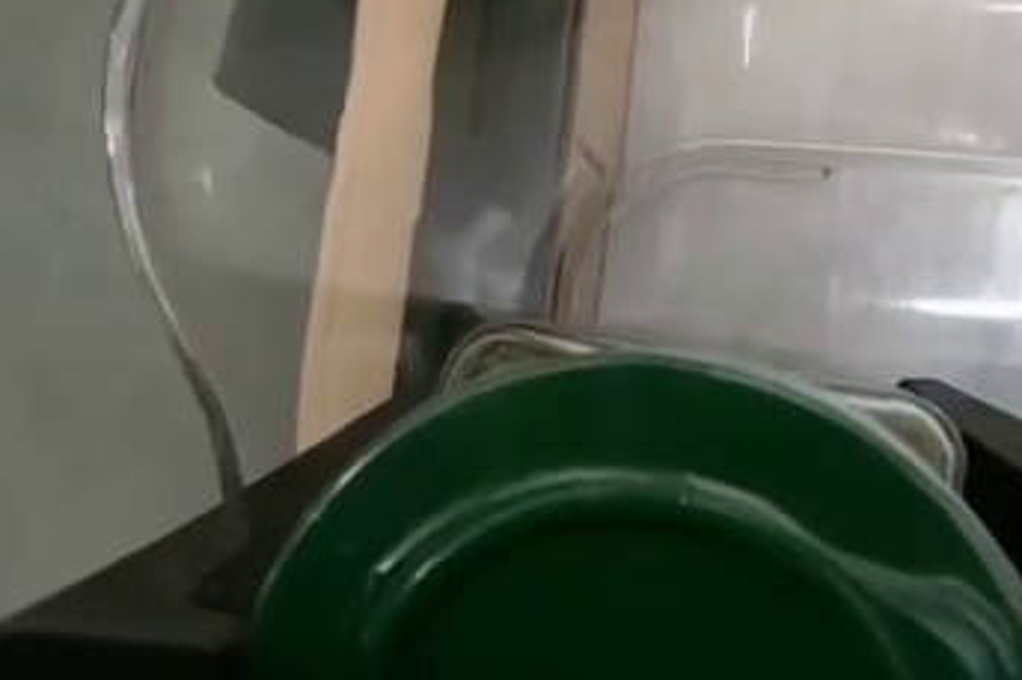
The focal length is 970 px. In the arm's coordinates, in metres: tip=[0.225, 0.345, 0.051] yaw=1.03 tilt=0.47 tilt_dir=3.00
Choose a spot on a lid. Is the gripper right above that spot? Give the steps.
Lid: at (637, 571)
Spot straight below the gripper: (679, 417)
Offset right in the picture ≈ 0.003 m
Offset up in the picture ≈ -0.005 m
Picture right, in the arm's axes = (cos(yaw), sin(yaw)) = (cos(1.03), sin(1.03)) = (0.515, 0.857)
Picture up, in the arm's axes = (-sin(yaw), cos(yaw)) = (-0.857, 0.515)
Move = offset right · picture right + offset up · picture up = 0.003 · (0.515, 0.857) + (-0.005) · (-0.857, 0.515) = (0.006, 0.000) m
Target = tip + move = (0.225, 0.345) + (0.006, 0.000) = (0.231, 0.345) m
Length of the move = √(0.006² + 0.000²) = 0.006 m
Lined up (within 0.02 m)? 0.006 < 0.02, so yes
